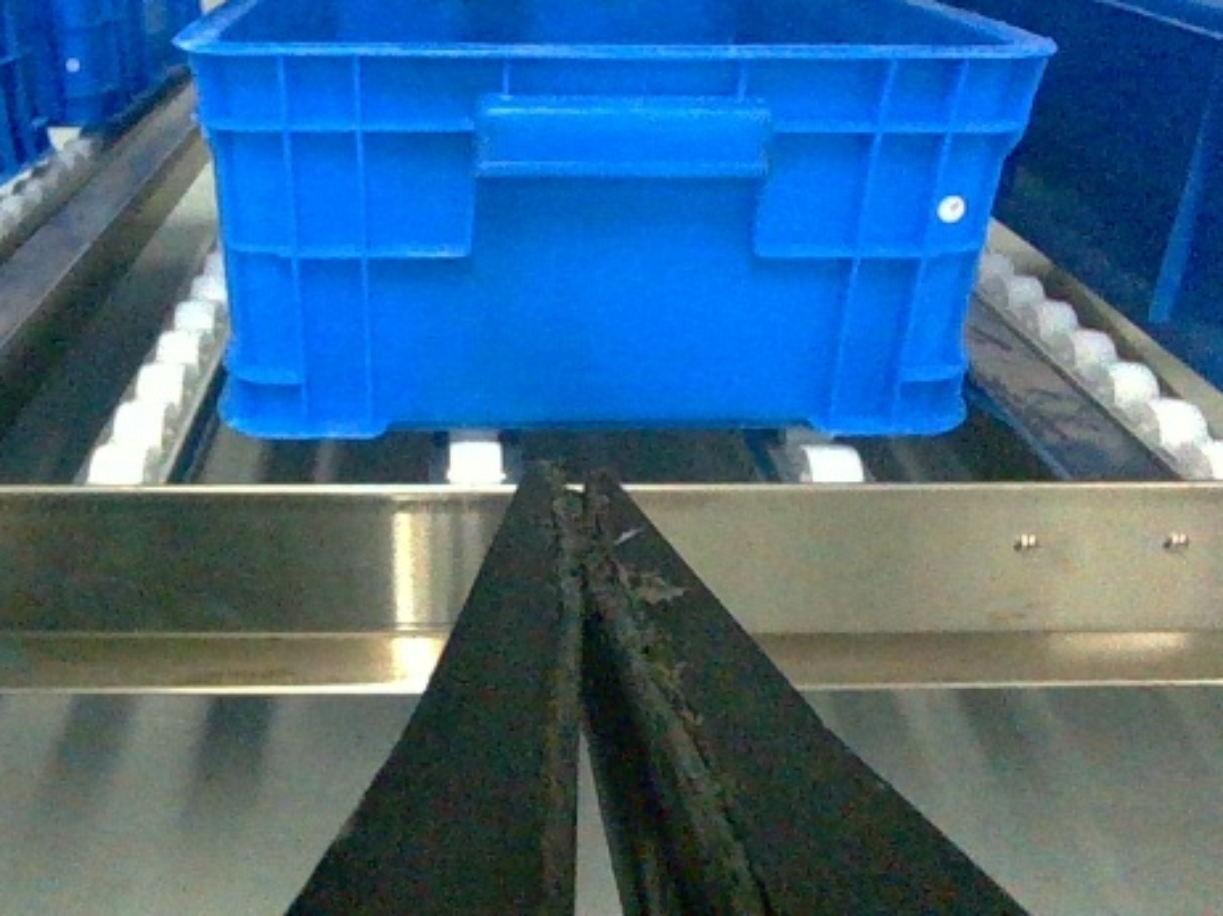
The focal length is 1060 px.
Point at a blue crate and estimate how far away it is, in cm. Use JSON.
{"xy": [506, 213], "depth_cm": 39.8}
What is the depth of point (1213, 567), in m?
0.40
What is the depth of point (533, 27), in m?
0.80
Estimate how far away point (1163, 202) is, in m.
0.55
